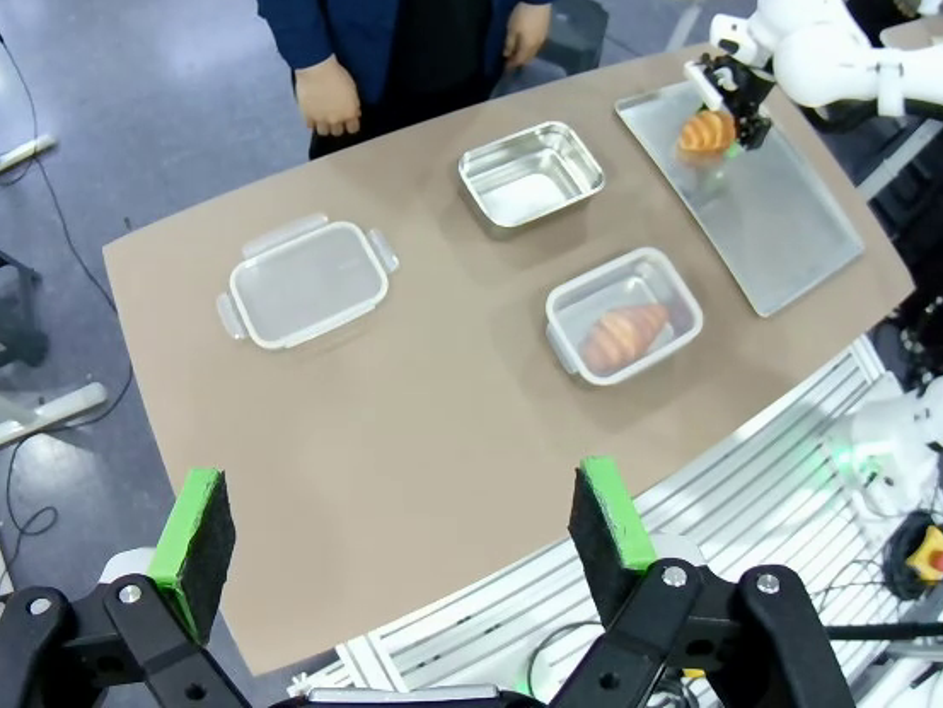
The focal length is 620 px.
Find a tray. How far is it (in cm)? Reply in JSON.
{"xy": [764, 208], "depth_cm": 86.0}
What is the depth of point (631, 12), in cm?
226.3
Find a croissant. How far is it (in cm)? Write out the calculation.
Pixel: (624, 333)
Endpoints: (604, 314), (644, 354)
Size in the image = √((644 − 604)² + (354 − 314)²) = 57 px
Actual size ≈ 7.0 cm
Distance = focal length × actual size / size in the image = 620 × 7.0 / 57 = 76.1 cm
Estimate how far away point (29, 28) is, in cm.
219.8
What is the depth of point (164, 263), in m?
0.791
